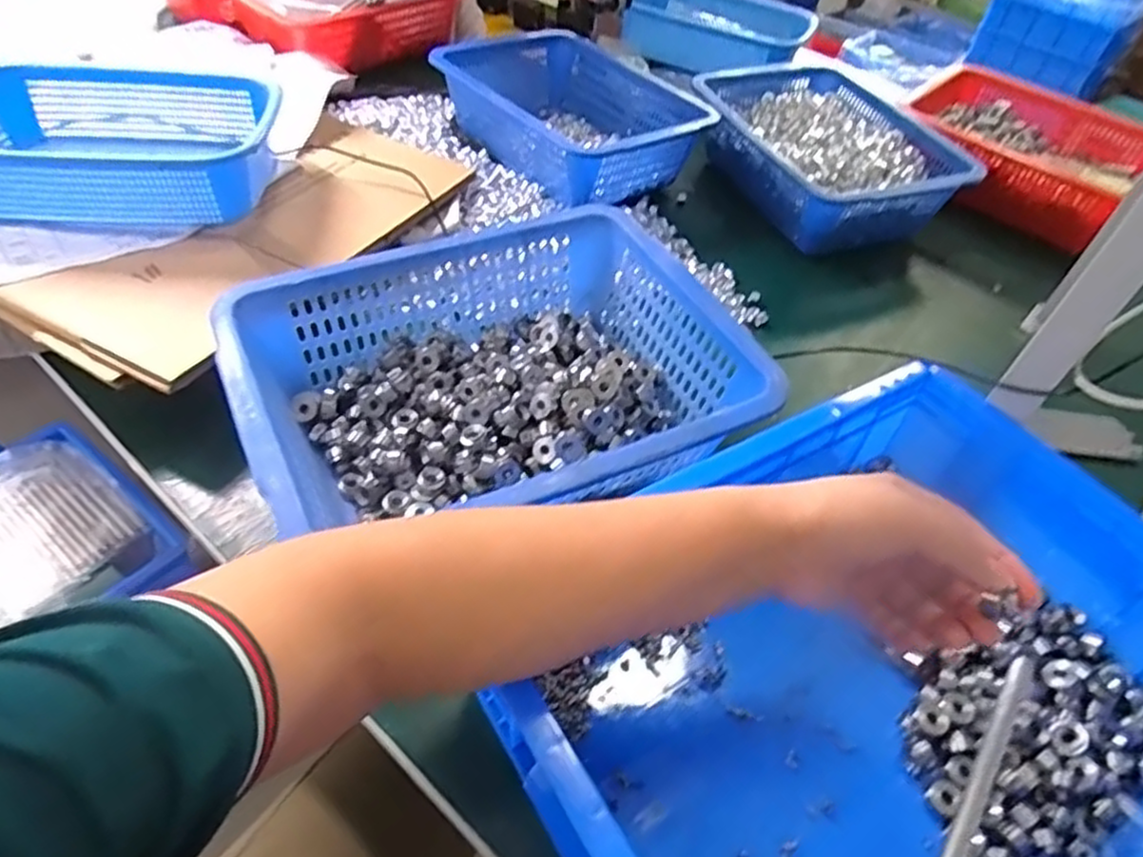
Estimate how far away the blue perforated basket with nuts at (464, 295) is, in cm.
55.0
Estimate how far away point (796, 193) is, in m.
0.840
